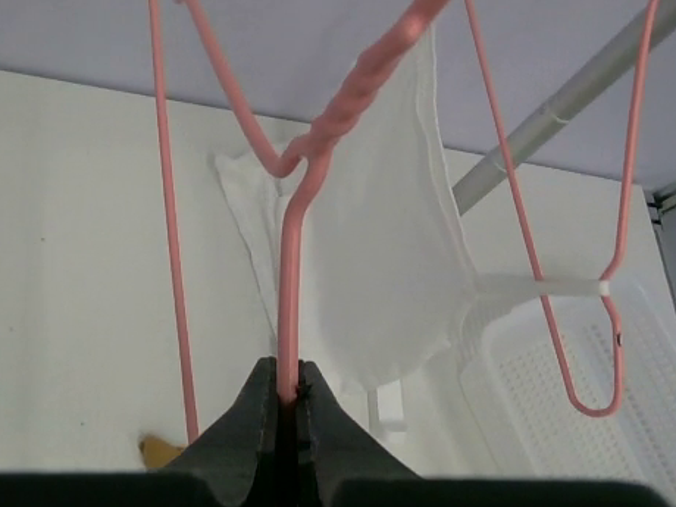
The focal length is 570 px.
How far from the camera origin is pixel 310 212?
0.618m

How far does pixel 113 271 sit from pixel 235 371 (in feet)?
0.509

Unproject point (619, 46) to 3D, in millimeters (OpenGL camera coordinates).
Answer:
(158, 116, -340)

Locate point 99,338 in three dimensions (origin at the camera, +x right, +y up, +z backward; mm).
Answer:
(-224, -80, -518)

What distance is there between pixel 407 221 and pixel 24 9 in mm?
399

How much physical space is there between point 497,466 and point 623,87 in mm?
465

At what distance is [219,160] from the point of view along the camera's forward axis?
24.47 inches

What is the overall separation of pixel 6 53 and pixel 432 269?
476 mm

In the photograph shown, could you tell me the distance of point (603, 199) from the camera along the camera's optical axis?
0.882 metres

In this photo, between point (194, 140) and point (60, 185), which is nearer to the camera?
point (60, 185)

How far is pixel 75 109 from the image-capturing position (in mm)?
602

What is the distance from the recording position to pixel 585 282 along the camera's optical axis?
0.325m

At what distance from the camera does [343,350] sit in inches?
21.69

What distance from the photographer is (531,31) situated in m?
0.608

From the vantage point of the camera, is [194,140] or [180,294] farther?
[194,140]

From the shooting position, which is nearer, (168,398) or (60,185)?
(168,398)

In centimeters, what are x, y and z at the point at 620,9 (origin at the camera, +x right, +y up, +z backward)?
(27.4, 23.6, -59.1)

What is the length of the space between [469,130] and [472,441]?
391 mm

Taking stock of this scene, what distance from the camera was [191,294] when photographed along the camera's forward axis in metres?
0.571

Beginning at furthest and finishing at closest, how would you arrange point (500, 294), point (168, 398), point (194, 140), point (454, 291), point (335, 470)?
point (194, 140)
point (168, 398)
point (454, 291)
point (500, 294)
point (335, 470)

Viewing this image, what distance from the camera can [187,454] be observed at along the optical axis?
0.083 meters

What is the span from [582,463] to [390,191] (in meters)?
0.425

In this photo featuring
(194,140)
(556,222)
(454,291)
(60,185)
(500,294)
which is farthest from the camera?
(556,222)
